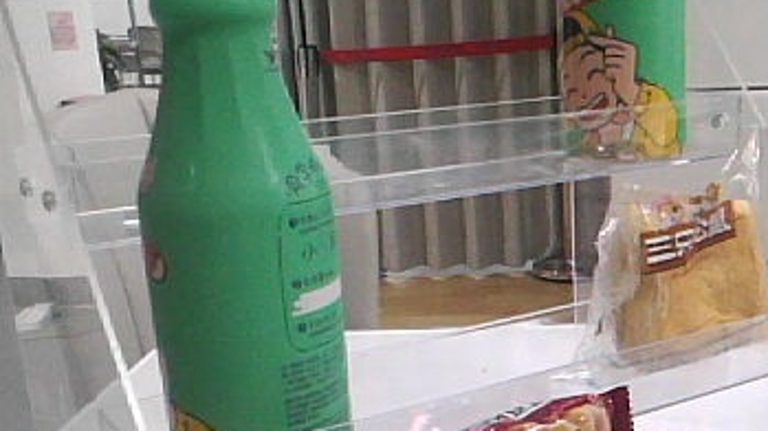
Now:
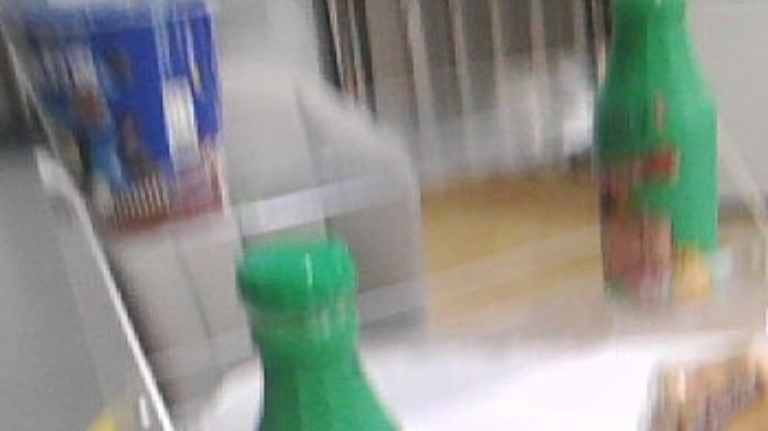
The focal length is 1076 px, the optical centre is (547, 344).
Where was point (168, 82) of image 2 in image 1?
out of view
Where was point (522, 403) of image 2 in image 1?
[472, 359]
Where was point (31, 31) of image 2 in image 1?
out of view
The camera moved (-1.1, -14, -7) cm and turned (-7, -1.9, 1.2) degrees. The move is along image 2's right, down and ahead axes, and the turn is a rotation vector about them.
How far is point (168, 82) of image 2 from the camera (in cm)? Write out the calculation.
In image 1: out of view, so can't triangulate
Estimated depth ~ 47.4 cm
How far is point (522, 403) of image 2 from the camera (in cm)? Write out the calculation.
In image 1: (472, 359)
Lens distortion: small
Corrected for the turn = (472, 359) rotated by (7, 1.9, -1.2) degrees = (506, 228)
Disparity in y = 228 - 403 = -175 px
Pixels from centre = 228 - 344 = -116 px
Depth = (focal length * move down - pixels from centre * move ahead) / disparity = (1076 * (-14) - (-116) * (-7)) / (-175) = (-15064 - 812) / (-175) = -15876 / (-175) = 90.7 cm
